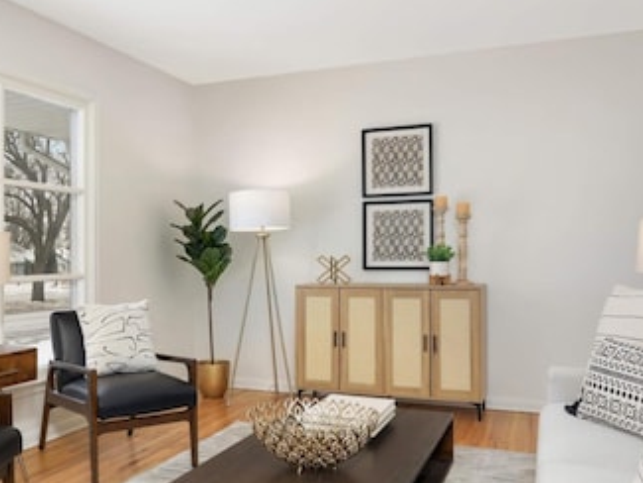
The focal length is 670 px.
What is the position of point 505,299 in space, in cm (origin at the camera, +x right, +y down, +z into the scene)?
(130, 42, 501)

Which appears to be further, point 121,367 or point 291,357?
point 291,357

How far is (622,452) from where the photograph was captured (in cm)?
231

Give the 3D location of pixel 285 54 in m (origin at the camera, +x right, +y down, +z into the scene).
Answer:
(-0.28, -1.39, 5.02)

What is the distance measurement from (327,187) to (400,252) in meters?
0.79

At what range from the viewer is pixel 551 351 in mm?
4900

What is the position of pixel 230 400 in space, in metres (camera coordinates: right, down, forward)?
(-0.72, 1.24, 5.15)

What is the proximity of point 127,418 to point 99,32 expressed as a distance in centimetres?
258

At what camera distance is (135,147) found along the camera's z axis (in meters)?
5.01

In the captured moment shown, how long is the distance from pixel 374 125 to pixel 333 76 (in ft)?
1.77

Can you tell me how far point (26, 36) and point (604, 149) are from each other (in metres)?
3.86

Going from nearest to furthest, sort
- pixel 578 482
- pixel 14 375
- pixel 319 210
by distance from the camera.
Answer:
pixel 578 482 → pixel 14 375 → pixel 319 210

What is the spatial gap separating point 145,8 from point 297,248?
2290 millimetres

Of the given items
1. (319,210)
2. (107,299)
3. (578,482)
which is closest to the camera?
(578,482)

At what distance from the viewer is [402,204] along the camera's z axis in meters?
5.23

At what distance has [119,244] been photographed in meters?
4.79

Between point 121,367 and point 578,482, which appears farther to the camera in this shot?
point 121,367

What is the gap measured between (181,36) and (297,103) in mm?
1307

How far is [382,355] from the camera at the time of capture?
481 centimetres

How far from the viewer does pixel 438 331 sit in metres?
4.73

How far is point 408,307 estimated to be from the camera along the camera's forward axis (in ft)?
15.7

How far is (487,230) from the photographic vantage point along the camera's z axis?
506 centimetres

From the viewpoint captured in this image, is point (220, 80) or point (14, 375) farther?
point (220, 80)
